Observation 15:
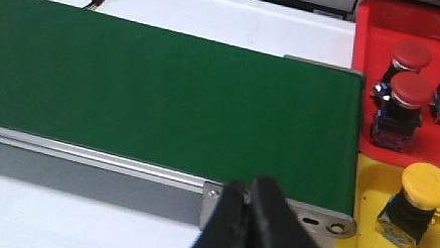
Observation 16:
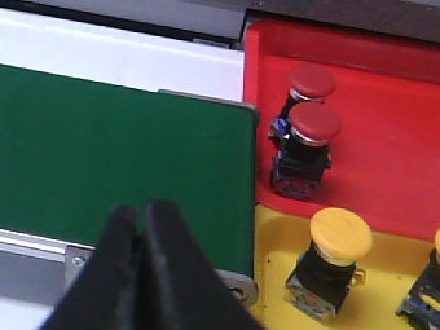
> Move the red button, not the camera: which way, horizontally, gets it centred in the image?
left
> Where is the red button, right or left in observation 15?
right
